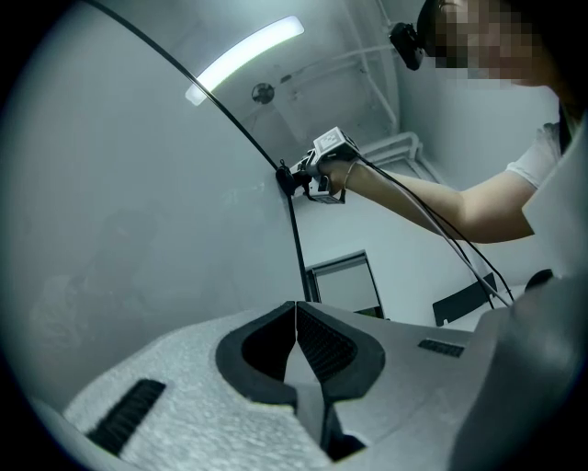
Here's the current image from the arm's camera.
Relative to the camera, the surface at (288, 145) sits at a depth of 2.08 metres.
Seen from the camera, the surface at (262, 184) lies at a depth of 0.27 metres.
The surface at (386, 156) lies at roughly 1.50 metres from the camera.
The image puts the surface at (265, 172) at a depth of 0.30 metres.
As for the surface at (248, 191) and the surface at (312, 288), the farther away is the surface at (312, 288).
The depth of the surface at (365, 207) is 1.68 metres.
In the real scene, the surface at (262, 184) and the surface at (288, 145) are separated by 2.31 metres, point to point.
